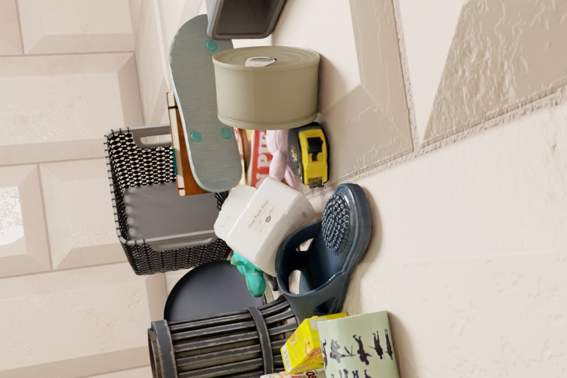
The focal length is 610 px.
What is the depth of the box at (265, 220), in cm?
81.6
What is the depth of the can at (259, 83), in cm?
74.5
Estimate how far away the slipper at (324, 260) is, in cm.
74.9
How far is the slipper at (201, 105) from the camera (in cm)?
89.8
